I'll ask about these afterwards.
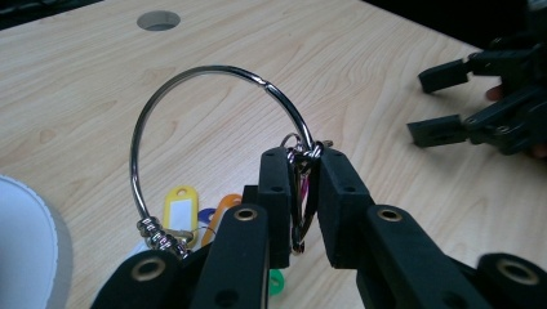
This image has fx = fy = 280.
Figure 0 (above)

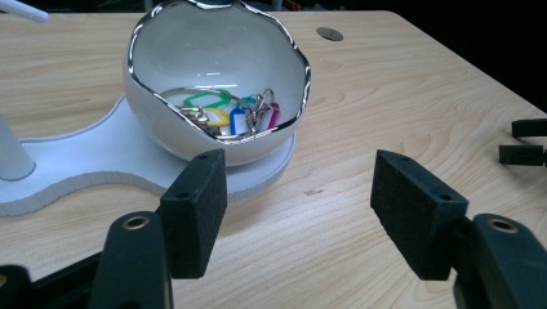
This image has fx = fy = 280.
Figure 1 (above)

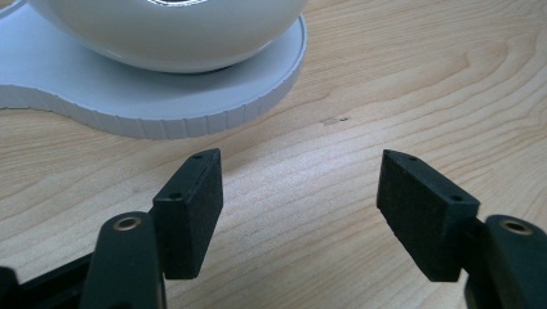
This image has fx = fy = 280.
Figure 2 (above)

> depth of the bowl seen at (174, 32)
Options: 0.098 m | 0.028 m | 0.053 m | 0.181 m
0.098 m
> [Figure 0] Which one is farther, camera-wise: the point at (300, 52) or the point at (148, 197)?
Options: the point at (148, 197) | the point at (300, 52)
the point at (300, 52)
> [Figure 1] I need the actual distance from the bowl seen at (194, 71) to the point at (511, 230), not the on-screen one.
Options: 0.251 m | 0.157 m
0.251 m
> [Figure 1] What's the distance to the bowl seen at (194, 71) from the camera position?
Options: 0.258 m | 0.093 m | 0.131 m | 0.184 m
0.258 m
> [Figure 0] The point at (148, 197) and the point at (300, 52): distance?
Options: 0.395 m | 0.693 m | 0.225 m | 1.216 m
0.225 m
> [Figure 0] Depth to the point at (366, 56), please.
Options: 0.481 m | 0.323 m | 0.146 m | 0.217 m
0.323 m
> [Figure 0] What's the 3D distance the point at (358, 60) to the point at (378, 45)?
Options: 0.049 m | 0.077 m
0.049 m
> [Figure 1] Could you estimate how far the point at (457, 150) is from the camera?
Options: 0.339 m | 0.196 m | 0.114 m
0.339 m
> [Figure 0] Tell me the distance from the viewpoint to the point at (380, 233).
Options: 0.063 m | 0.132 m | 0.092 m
0.063 m
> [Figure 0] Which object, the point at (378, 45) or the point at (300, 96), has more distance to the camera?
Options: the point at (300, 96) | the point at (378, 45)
the point at (378, 45)
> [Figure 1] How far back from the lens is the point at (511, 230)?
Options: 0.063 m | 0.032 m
0.063 m
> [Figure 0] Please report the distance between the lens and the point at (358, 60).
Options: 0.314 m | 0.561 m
0.314 m
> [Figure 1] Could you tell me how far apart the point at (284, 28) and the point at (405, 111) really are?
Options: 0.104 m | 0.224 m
0.224 m
